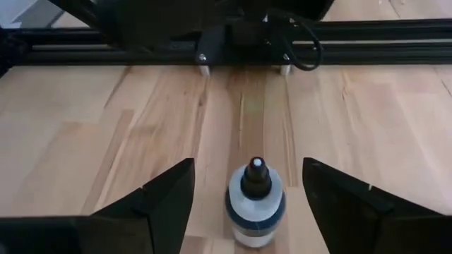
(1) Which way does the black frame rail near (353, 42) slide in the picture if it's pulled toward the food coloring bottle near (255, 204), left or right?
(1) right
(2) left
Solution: 2
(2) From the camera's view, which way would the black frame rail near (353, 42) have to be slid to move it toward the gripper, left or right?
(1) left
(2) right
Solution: 1
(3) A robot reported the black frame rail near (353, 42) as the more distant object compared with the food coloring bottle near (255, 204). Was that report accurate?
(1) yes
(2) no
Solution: 1
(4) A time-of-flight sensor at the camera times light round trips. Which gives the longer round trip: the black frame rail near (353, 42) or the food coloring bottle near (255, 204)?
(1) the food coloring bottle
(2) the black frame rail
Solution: 2
